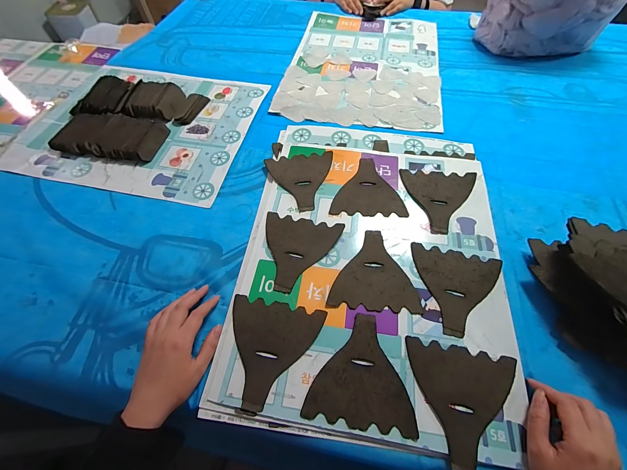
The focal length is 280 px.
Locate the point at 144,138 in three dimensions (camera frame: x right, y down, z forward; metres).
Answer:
(-0.340, -0.195, 0.567)

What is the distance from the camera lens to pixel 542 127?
59.6 cm

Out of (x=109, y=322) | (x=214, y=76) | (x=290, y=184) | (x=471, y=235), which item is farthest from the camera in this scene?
(x=214, y=76)

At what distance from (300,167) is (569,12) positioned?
0.72 metres

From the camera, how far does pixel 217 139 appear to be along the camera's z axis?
594 mm

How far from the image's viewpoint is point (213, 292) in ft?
1.39

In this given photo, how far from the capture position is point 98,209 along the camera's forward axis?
50.3cm

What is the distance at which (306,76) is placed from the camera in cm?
70.7

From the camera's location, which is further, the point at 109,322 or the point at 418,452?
the point at 109,322

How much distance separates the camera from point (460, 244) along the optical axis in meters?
0.45

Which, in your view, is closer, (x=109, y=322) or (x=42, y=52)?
(x=109, y=322)

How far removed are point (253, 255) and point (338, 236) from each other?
141 millimetres

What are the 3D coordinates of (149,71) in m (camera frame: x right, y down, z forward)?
(-0.424, -0.425, 0.730)

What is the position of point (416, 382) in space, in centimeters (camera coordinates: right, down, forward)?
(12.8, 18.5, 35.1)

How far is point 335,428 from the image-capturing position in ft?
1.08

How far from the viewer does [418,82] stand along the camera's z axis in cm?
68.6

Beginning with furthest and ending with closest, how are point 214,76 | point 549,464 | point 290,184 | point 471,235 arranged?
point 214,76, point 290,184, point 471,235, point 549,464

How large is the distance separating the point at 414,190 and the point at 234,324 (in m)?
0.37

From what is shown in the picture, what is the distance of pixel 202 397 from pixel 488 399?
34.9 centimetres

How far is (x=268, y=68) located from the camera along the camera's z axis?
0.74 metres

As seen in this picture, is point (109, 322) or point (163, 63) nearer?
point (109, 322)

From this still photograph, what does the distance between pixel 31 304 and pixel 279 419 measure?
398mm

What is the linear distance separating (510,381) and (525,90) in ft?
2.17
